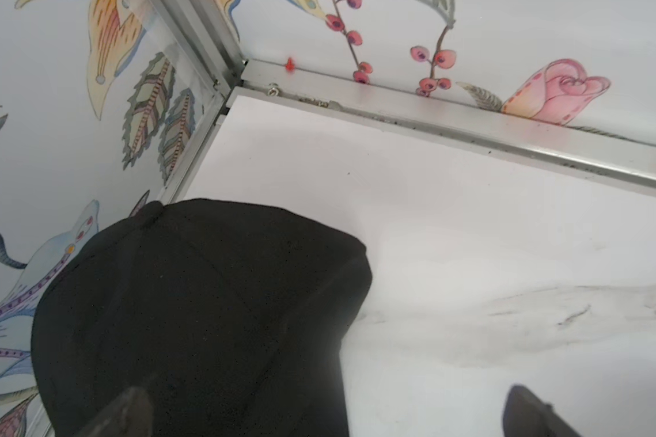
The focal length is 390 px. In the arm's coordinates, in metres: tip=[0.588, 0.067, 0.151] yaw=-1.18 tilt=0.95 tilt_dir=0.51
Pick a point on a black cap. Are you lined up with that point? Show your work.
Black cap: pixel (205, 301)
Where the gripper would land, going straight down: (370, 404)
Offset right in the image ≈ -0.061 m
Offset up in the image ≈ 0.037 m
Image right, in the arm's axes = (cos(yaw), sin(yaw)) = (cos(-1.18), sin(-1.18)) = (0.381, -0.925)
Image up, in the arm's axes = (-sin(yaw), cos(yaw)) = (0.925, 0.381)
Move = offset right · image right + offset up · image up = -0.061 · (0.381, -0.925) + 0.037 · (0.925, 0.381) = (0.011, 0.071) m
New position = tip + move = (0.588, 0.067) + (0.011, 0.071) = (0.599, 0.138) m
Length of the move = √(0.011² + 0.071²) = 0.072 m
Lined up (within 0.02 m)? 0.072 ≥ 0.02, so no
